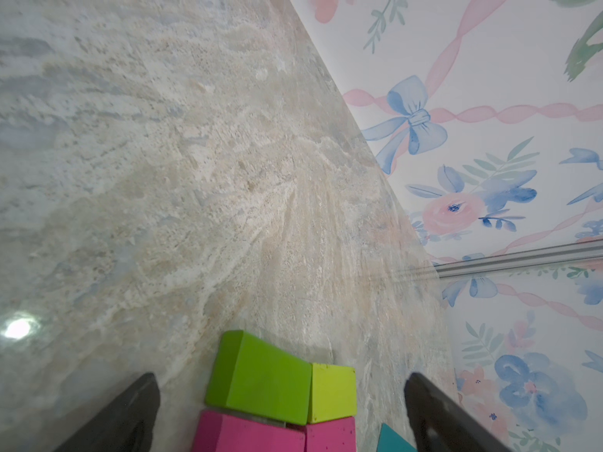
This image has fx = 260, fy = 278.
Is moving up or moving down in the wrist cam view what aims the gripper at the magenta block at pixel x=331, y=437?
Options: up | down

down

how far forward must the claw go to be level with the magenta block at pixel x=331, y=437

0.026 m.

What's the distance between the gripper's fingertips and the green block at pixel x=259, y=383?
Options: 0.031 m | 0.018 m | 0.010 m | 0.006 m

0.031 m

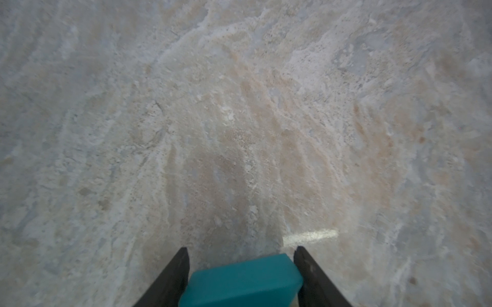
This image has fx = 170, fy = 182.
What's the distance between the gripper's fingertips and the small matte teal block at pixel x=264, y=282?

0.018 m.

